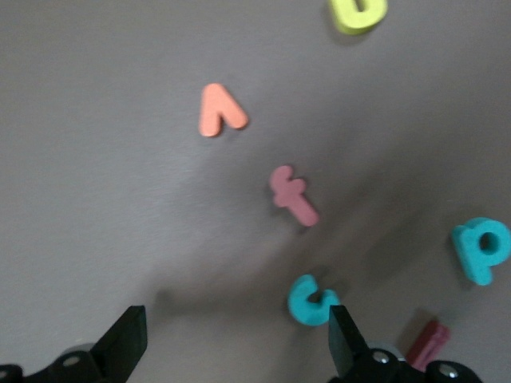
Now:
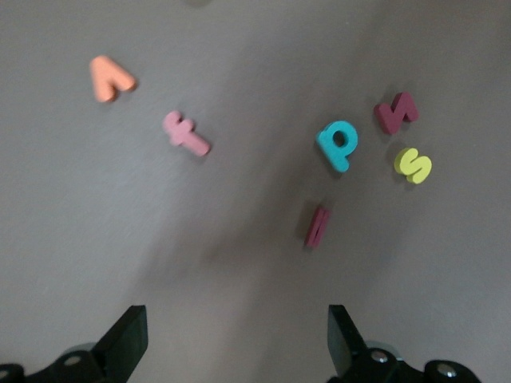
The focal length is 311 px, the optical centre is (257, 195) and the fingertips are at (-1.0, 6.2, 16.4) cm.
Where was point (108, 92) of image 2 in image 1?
[214, 126]
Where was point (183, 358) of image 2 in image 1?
out of view
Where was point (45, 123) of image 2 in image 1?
[132, 147]
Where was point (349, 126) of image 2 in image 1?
[505, 230]
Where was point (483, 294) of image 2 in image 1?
out of view
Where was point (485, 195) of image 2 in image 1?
out of view
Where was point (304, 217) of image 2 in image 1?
[412, 328]
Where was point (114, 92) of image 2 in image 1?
[220, 127]
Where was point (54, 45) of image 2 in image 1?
[166, 61]
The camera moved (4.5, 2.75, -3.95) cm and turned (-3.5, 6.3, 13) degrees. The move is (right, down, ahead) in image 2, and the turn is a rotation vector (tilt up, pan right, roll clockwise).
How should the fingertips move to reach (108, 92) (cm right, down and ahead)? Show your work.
Match in image 1: (214, 126)
Lens distortion: small
Without the rotation = (214, 126) rotated by (3.5, -6.3, -13) degrees = (160, 120)
Disparity in x = 160 - 108 = 52 px
Pixels from centre = 160 - 257 = -97 px
Depth = (focal length * move right - pixels from centre * move ahead) / disparity = (311 * 4.5 - (-97) * (-3.95)) / 52 = (1399.5 - 383.15) / 52 = 1016.35 / 52 = 19.5 cm
Right of the camera ~ -9.6 cm
Down from the camera ~ -6.6 cm
From the fingertips = (right, down, depth) - fingertips = (-9.6, -6.6, 19.5) - (-1.0, 6.2, 16.4) = (-8.6, -12.8, 3.1) cm
Between the fingers? no
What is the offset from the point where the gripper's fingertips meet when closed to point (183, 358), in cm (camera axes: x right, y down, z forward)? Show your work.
Match in image 1: out of view, so can't triangulate
Depth ~ 22.2 cm
Right of the camera ~ -5.4 cm
Down from the camera ~ 11.8 cm
From the fingertips = (right, down, depth) - fingertips = (-5.4, 11.8, 22.2) - (-1.0, 6.2, 16.4) = (-4.4, 5.6, 5.8) cm
Between the fingers? no
